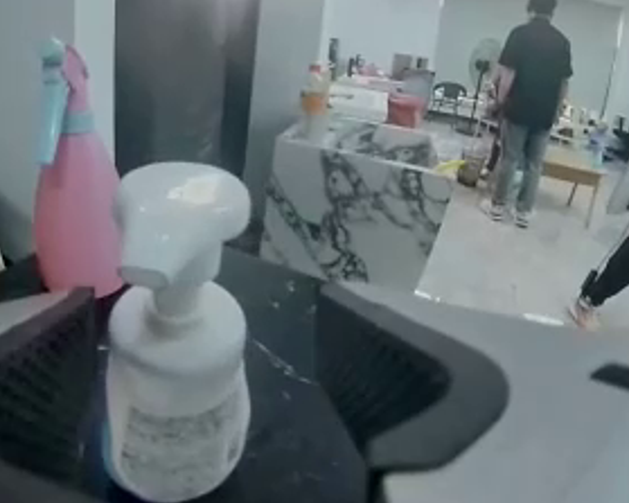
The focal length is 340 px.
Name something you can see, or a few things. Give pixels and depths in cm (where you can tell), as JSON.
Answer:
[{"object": "pink spray bottle", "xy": [73, 199], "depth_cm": 20.4}, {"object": "small white pump bottle", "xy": [174, 391]}]

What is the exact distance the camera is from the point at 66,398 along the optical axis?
0.075m

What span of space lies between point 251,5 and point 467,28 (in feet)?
18.618

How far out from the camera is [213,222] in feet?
0.261

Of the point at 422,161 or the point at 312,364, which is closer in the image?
the point at 312,364

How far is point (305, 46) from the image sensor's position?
1.078 m

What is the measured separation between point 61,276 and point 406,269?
870 millimetres

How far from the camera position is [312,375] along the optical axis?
25.5cm

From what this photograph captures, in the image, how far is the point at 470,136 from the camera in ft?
17.836

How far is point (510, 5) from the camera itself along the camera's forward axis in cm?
470.7

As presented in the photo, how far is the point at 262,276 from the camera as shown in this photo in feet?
1.078

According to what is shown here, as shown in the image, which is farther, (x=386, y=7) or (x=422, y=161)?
(x=386, y=7)

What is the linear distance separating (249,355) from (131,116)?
723 millimetres

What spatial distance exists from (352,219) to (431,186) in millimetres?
218

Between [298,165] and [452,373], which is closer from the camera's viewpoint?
[452,373]

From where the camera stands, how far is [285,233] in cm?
101.7

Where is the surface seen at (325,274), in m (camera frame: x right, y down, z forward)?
(0.033, 0.066, 1.054)

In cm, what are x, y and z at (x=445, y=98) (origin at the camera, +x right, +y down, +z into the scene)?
(246.2, -254.1, 577.9)
